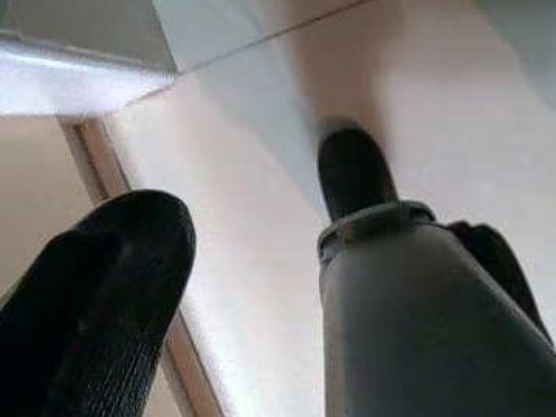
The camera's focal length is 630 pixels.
From the camera's viewpoint, the closer of the spot at pixel (175, 217) and the tiled floor at (462, 50) is the spot at pixel (175, 217).
From the camera's viewpoint, the closer of the spot at pixel (298, 225) and the spot at pixel (172, 242) is the spot at pixel (172, 242).
The photo places the spot at pixel (197, 312) at a depth of sixty-six centimetres.
The 3D distance between the spot at pixel (530, 117) and the tiled floor at (462, 50) comes to nine centimetres.
In camera coordinates, the spot at pixel (256, 11) has a depth of fifty-nine centimetres.
From where the picture was taken, the spot at pixel (330, 90) is about fifty-nine centimetres away.
Looking through the camera, the spot at pixel (530, 117) is about fifty-seven centimetres away.
